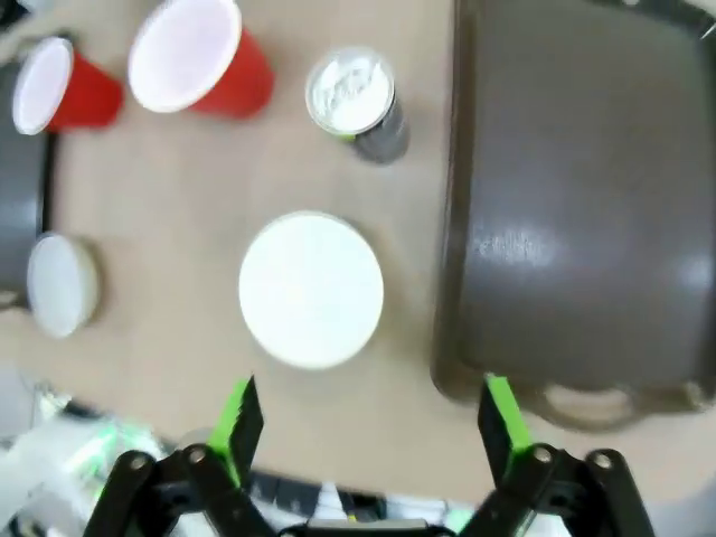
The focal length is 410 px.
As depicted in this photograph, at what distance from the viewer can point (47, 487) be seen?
46.9 cm

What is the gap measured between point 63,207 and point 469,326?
478 millimetres

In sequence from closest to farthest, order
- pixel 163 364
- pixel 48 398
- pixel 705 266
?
pixel 705 266 < pixel 163 364 < pixel 48 398

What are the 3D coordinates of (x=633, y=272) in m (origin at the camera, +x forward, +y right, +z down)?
(0.289, 0.227, -0.004)

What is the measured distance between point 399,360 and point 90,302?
0.331 m

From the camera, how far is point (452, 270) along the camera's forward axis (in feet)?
1.011

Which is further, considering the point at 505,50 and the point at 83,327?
the point at 83,327

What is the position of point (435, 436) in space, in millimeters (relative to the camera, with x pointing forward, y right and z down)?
(340, 64, 142)

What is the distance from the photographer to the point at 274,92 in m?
0.336

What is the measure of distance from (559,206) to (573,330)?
0.337ft

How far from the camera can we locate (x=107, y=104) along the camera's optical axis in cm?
34.6

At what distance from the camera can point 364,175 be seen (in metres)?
0.328

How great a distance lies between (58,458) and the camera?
0.507 meters

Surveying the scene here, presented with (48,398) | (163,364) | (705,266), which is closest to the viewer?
(705,266)

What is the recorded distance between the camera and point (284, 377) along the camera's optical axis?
0.361 m

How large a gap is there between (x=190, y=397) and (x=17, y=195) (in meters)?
0.382

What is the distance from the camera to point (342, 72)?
0.209 m

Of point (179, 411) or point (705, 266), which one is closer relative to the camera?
point (705, 266)

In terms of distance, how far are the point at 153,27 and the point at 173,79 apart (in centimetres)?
5.2

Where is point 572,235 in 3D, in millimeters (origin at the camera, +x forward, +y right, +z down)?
(297, 168, -34)

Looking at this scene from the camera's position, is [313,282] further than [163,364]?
No

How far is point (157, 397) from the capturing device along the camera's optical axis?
1.296 feet

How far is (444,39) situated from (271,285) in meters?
0.252
